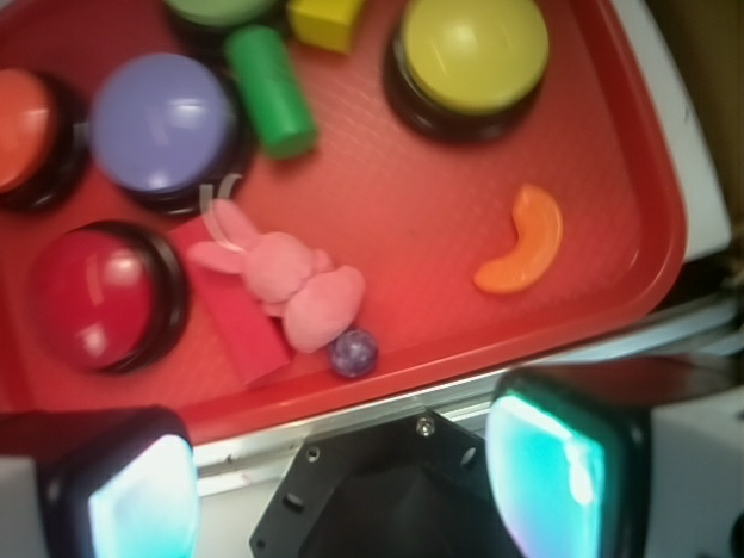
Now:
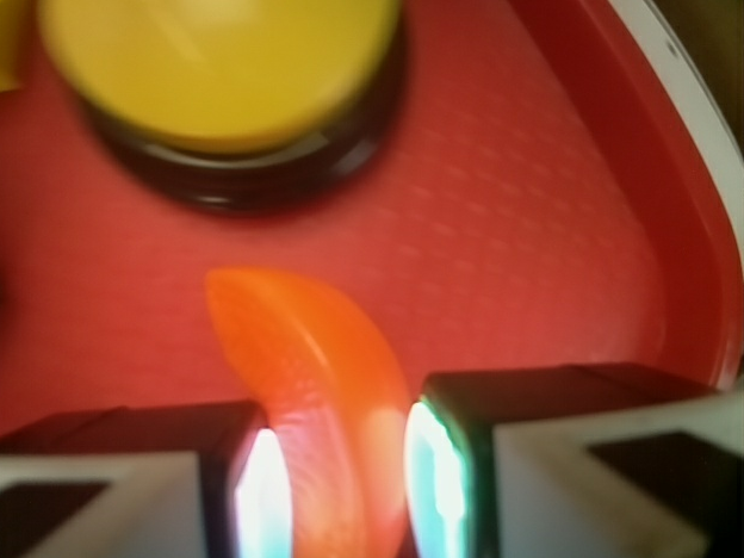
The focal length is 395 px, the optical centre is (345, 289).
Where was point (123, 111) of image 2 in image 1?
[424, 86]
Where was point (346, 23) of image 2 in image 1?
[515, 72]
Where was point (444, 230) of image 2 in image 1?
[531, 175]
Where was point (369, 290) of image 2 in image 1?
[487, 193]
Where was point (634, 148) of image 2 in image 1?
[638, 157]
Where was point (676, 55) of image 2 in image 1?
[684, 116]
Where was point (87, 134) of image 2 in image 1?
[374, 88]
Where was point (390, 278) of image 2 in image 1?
[499, 190]
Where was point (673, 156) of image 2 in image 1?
[655, 164]
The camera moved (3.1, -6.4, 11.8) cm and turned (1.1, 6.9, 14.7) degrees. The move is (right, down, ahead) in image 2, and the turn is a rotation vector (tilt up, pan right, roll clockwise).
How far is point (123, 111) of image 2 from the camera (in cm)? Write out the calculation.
Match in image 1: (424, 86)
Lens distortion: too large to triangulate
Depth by eye: about 6.9 cm
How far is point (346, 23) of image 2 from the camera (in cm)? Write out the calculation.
Match in image 1: (515, 72)
Lens distortion: too large to triangulate
Depth by eye: about 7.4 cm
